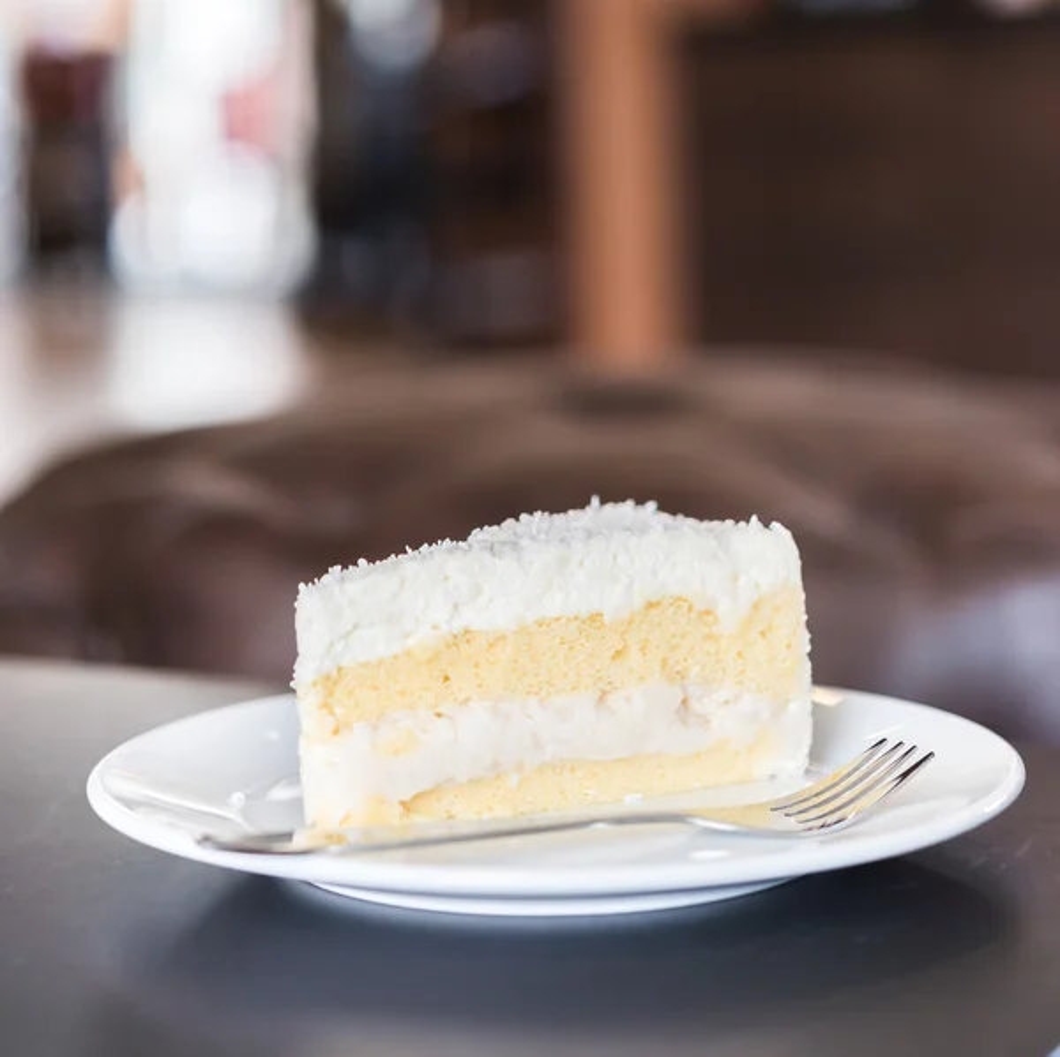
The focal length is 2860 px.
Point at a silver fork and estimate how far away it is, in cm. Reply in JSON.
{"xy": [744, 817], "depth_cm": 59.0}
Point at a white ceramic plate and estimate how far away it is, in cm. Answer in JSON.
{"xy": [541, 868], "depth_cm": 55.6}
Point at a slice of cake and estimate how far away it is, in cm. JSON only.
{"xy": [553, 669], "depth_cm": 60.6}
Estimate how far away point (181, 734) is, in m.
0.66
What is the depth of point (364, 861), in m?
0.56
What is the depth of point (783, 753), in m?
0.62
